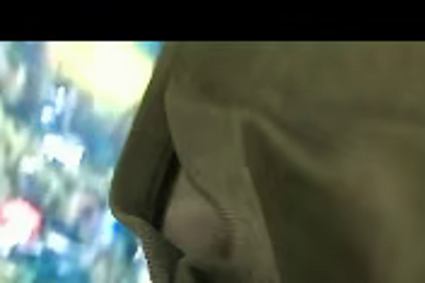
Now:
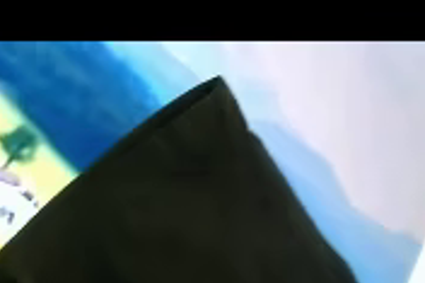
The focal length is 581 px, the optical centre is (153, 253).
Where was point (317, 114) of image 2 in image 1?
out of view
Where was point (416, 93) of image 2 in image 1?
out of view
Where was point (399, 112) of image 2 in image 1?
out of view
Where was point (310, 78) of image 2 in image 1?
out of view
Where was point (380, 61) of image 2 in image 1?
out of view
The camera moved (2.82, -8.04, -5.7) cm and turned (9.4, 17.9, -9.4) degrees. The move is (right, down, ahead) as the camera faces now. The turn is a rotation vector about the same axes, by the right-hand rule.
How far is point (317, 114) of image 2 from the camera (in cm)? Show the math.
Same point in image 1: out of view, so can't triangulate
Depth by eye ≈ 39.6 cm
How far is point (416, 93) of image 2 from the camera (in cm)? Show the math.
Same point in image 1: out of view, so can't triangulate
Depth by eye ≈ 44.8 cm
